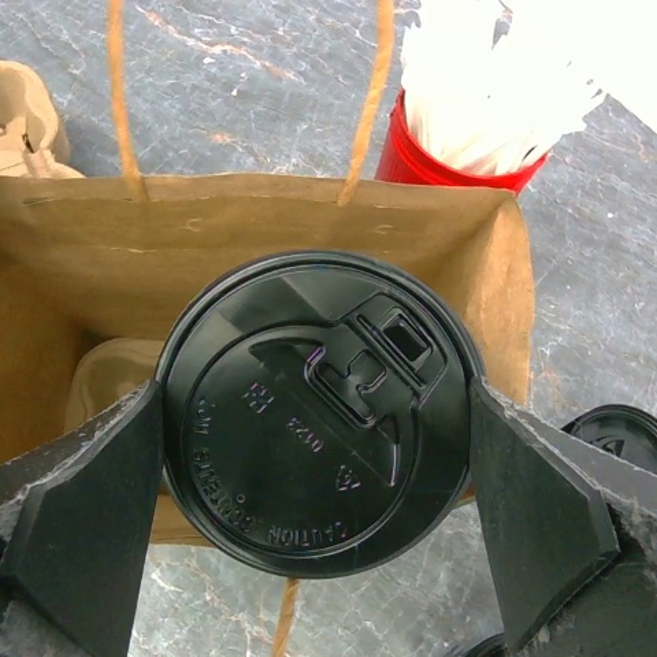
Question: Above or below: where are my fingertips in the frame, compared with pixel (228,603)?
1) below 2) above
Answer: 2) above

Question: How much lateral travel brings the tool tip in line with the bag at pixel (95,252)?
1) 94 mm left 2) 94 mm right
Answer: 1) 94 mm left

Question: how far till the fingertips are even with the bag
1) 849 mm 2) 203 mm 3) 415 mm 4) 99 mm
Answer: 4) 99 mm

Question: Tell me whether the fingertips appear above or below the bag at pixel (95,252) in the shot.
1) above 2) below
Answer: 2) below

